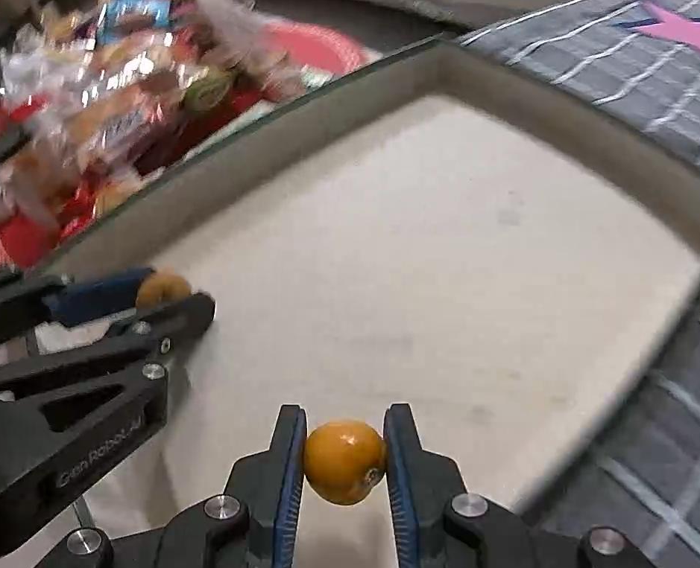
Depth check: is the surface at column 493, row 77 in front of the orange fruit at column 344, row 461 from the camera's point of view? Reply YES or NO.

NO

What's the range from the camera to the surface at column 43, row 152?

Its depth is about 49.4 cm.

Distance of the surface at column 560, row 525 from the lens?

I'd say 12.7 cm.

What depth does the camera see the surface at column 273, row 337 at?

It's roughly 18.6 cm from the lens.

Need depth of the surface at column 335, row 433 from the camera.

It's roughly 10.7 cm from the lens.

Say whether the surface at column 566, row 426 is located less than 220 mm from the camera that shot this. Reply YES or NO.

YES

